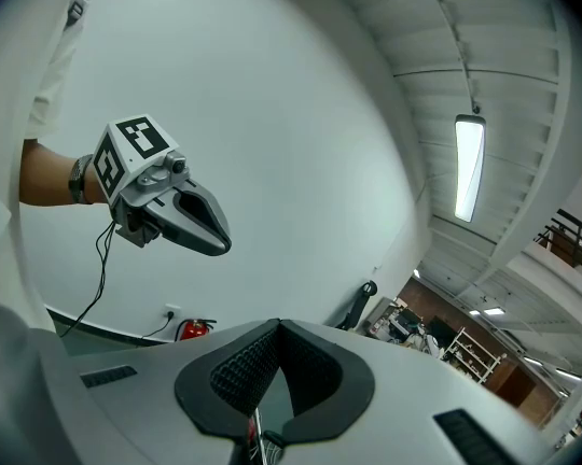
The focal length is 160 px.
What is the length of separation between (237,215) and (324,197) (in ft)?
1.731

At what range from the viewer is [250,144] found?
2.156ft

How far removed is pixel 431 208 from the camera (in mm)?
2056

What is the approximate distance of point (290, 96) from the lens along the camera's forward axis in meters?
0.640

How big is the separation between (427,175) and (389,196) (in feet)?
2.977

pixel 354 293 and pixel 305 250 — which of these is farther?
pixel 354 293

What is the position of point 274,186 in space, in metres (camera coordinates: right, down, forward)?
(-0.082, -0.229, 0.793)

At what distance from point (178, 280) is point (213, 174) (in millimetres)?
566

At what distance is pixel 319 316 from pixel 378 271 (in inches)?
36.01

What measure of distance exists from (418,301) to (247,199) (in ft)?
23.565

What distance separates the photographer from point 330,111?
2.504 ft

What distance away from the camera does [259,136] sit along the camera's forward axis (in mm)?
659

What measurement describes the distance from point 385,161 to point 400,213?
0.686 m

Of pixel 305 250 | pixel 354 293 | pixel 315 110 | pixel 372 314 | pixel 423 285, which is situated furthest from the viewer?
pixel 423 285

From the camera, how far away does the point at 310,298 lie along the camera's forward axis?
134.3 centimetres

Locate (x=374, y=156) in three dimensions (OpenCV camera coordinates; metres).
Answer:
(0.598, -0.543, 1.048)

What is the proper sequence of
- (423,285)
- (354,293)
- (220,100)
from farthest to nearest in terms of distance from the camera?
1. (423,285)
2. (354,293)
3. (220,100)

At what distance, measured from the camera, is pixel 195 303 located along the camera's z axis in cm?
81.4

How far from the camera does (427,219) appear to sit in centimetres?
210.6

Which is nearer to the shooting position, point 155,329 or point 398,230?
point 155,329

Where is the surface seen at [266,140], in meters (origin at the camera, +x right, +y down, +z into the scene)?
(-0.106, -0.421, 0.683)

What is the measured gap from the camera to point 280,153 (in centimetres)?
73.9

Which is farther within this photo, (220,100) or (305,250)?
(305,250)
